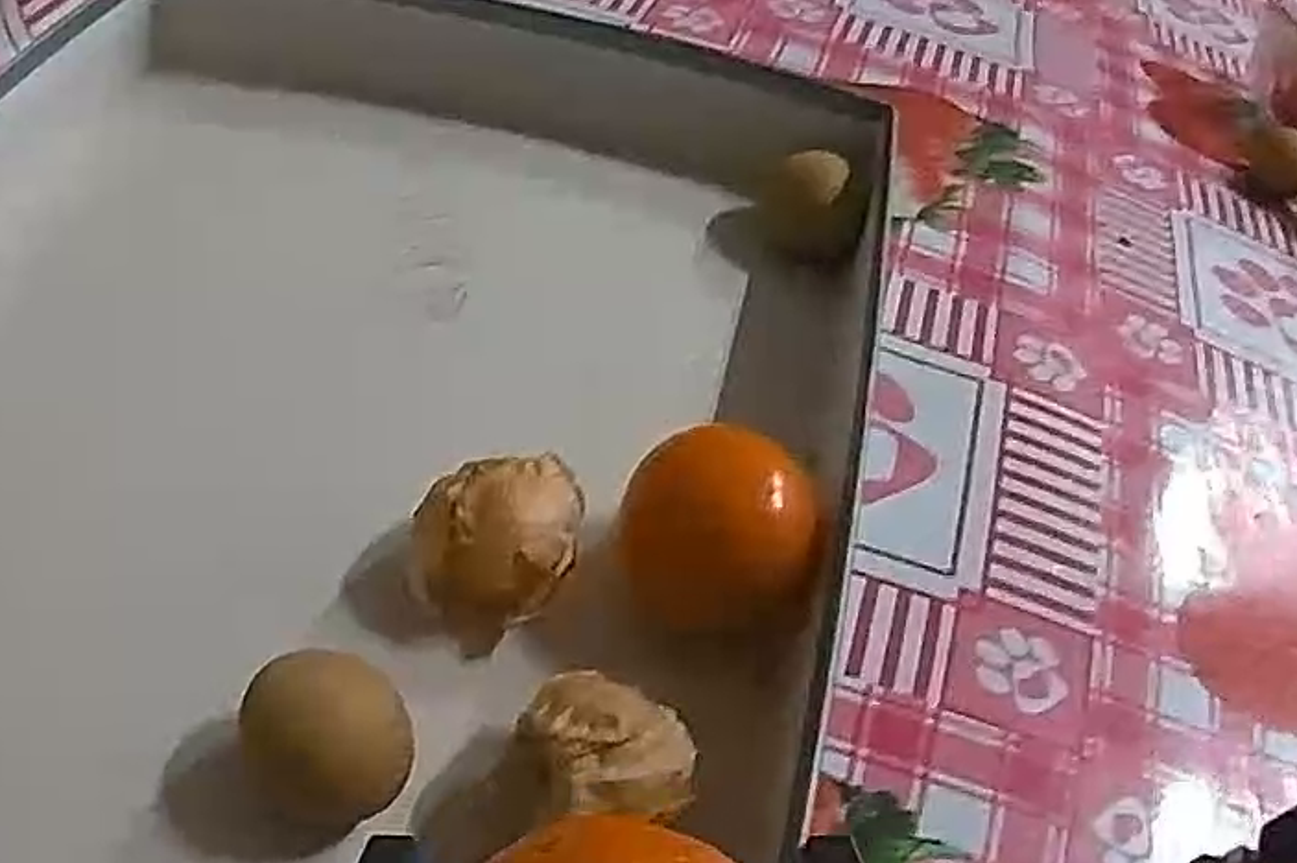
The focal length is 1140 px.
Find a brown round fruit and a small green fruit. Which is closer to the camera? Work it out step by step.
Brown round fruit: at (325, 740), depth ≈ 15.7 cm
Small green fruit: at (809, 205), depth ≈ 25.6 cm
Comparison: 15.7 < 25.6
Closer to the camera: brown round fruit
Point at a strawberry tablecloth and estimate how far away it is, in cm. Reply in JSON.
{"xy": [1248, 423], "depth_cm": 26.6}
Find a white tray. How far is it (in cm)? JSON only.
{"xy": [85, 423], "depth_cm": 21.2}
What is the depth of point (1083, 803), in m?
0.195
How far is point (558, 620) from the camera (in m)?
0.200
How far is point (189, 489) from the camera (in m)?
0.205
